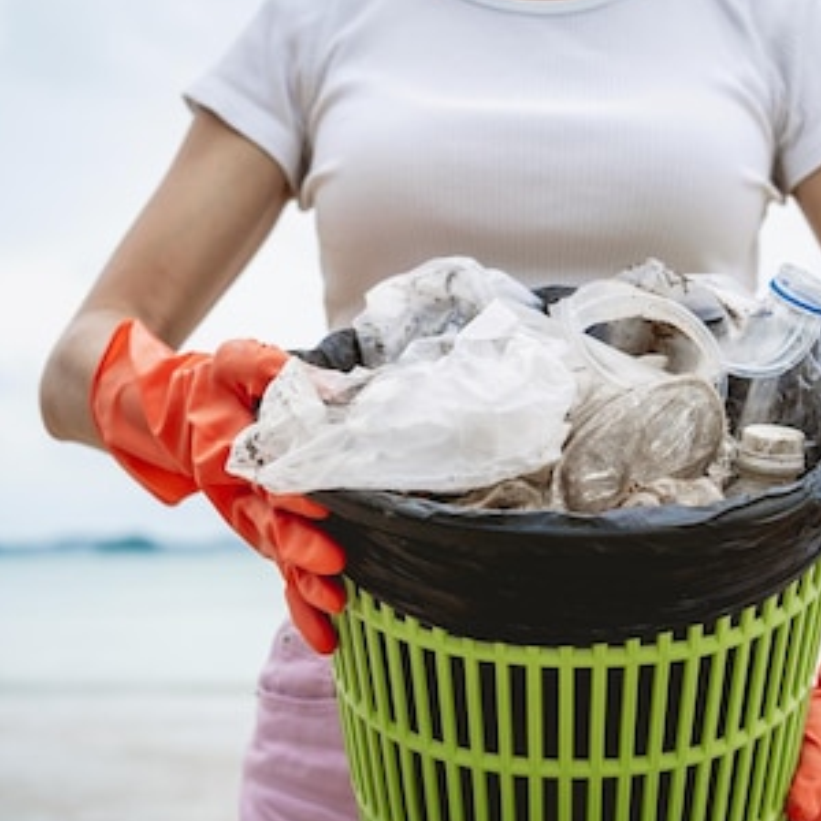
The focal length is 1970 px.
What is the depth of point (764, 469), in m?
0.96
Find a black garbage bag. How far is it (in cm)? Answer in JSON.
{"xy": [628, 543], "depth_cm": 87.1}
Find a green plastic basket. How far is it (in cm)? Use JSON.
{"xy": [576, 786], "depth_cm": 95.5}
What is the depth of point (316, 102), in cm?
135.2
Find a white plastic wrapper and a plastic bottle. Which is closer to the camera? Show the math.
White plastic wrapper: at (420, 414), depth ≈ 92.1 cm
Plastic bottle: at (781, 359), depth ≈ 105.5 cm
Compare the depths: 92.1 < 105.5
Closer: white plastic wrapper
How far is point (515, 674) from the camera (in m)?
0.93
